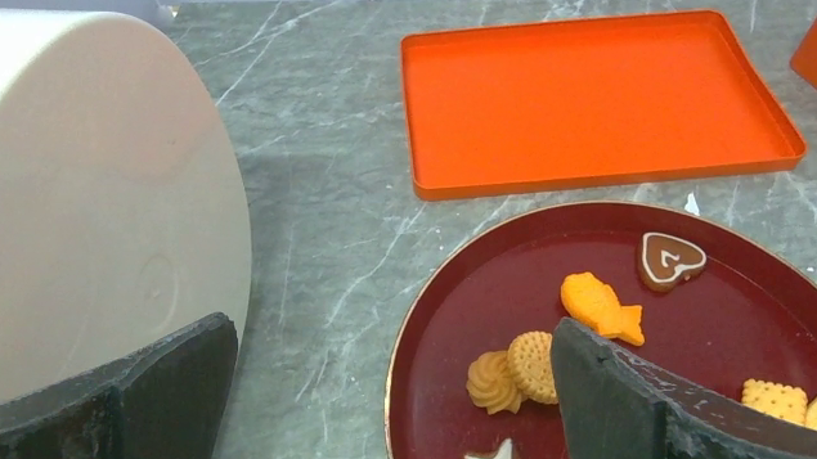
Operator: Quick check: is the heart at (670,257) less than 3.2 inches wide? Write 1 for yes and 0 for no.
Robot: 1
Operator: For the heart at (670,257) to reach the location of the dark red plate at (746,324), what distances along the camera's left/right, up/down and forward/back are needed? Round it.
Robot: Right: 2 inches; down: 2 inches; back: 1 inch.
